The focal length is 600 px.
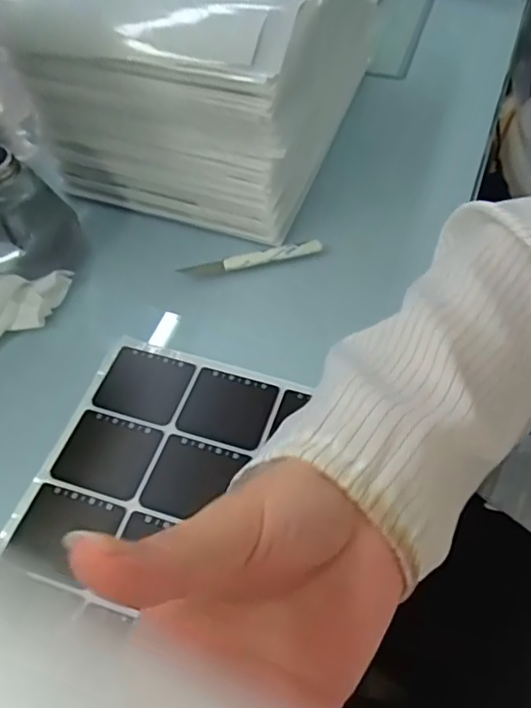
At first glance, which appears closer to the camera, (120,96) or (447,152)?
(120,96)

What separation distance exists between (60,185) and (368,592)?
43.0 centimetres

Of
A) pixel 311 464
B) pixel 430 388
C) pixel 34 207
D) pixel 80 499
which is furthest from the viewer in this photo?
pixel 34 207

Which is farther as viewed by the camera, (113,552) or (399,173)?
(399,173)

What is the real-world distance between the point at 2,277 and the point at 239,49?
24.9cm

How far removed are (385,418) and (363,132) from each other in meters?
0.73

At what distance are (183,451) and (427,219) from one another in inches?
30.30

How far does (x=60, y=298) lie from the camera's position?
0.44 metres

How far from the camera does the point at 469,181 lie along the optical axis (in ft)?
3.08

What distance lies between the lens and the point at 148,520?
341 mm

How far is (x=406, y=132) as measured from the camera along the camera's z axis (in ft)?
2.84

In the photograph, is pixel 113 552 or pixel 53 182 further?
pixel 53 182

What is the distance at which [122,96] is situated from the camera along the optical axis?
41.7 cm

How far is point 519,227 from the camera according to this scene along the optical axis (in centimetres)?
30.4

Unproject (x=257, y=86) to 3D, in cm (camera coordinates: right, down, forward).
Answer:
(-0.5, -16.4, 37.3)

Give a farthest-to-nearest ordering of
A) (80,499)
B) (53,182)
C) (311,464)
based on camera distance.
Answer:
(53,182)
(80,499)
(311,464)

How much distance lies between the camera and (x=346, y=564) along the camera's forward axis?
203 mm

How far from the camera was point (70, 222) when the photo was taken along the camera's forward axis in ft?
1.56

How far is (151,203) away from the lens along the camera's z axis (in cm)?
48.8

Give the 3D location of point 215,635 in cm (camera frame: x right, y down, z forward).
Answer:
(-1.7, 9.7, 20.1)

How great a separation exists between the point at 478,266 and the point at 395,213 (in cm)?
75.7

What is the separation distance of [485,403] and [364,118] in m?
0.68

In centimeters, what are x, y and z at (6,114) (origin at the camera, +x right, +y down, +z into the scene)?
(-21.1, -19.4, 50.0)
